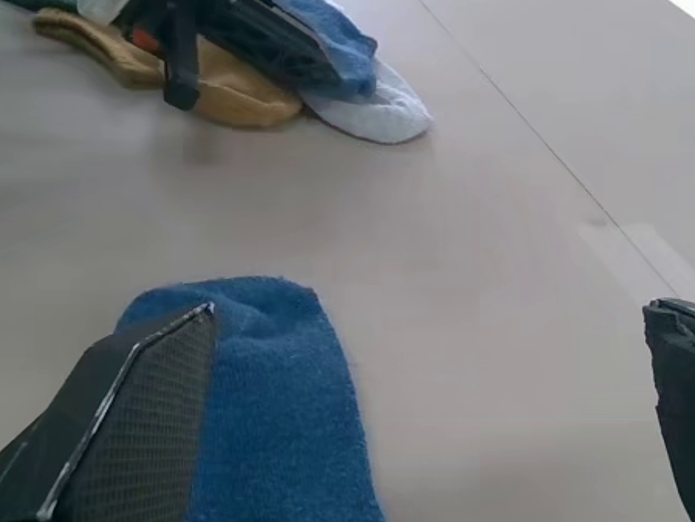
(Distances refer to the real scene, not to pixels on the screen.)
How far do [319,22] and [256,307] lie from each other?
222 mm

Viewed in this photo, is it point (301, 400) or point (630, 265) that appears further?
point (630, 265)

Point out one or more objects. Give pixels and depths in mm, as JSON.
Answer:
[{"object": "sock", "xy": [273, 477], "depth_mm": 173}]

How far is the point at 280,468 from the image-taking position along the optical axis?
6.89 inches

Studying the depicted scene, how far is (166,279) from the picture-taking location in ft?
0.787

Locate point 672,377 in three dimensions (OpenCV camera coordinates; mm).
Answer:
(47, 17, 87)

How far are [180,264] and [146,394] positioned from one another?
0.582 feet

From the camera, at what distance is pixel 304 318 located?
215 mm

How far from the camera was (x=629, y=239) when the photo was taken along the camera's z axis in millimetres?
339

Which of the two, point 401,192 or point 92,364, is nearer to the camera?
point 92,364

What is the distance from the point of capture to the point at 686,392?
3.26 inches

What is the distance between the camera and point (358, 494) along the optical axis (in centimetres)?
17.5

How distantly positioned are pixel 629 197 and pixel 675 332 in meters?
0.316

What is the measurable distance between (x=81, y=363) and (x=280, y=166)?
0.241 metres

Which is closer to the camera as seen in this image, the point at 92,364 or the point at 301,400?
the point at 92,364

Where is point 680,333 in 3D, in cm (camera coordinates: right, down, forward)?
(4.9, 1.1, 8.7)

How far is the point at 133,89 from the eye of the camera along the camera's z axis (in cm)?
31.9

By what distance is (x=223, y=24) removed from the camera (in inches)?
11.14
